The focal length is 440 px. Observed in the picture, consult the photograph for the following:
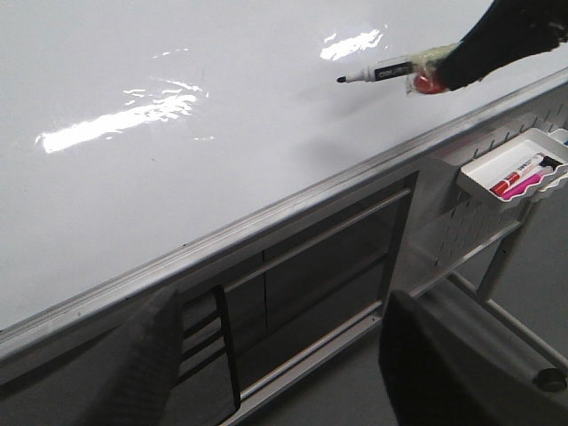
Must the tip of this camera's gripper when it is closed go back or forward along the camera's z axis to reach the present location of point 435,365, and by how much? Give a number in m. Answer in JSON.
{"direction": "back", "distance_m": 0.034}

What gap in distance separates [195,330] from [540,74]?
1.762 ft

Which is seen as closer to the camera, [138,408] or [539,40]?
[138,408]

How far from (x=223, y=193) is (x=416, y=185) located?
1.026 ft

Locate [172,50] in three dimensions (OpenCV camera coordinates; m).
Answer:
(-0.088, -0.114, 0.347)

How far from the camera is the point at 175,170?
35.2 centimetres

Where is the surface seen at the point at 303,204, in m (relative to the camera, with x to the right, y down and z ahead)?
(0.018, 0.009, 0.409)

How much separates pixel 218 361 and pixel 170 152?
0.298 m

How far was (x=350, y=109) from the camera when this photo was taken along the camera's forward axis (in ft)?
1.422

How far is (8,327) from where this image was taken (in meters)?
0.304

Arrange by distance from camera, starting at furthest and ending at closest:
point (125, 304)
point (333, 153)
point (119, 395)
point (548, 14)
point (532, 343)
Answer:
point (532, 343)
point (333, 153)
point (125, 304)
point (548, 14)
point (119, 395)

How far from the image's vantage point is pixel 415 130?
47.9cm

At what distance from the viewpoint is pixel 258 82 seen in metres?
0.384

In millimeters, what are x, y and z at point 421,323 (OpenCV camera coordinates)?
(29, 27, 94)

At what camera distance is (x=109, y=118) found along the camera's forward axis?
32.6 centimetres

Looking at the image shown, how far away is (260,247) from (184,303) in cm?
10.1

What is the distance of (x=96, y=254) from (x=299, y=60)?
238 millimetres

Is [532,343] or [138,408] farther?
[532,343]

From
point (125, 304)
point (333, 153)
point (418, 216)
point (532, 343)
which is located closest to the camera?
point (125, 304)

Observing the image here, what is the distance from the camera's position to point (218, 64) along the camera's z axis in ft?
1.200

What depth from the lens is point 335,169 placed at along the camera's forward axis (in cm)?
43.0

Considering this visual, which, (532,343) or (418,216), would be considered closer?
(418,216)

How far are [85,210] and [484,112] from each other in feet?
1.485

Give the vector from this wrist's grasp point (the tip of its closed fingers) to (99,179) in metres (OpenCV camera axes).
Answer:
(-0.136, -0.044, 0.209)

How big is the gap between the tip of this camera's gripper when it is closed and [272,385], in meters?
0.633

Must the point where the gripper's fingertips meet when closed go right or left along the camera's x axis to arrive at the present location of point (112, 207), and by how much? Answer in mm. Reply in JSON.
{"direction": "left", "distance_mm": 129}

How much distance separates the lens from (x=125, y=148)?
333 millimetres
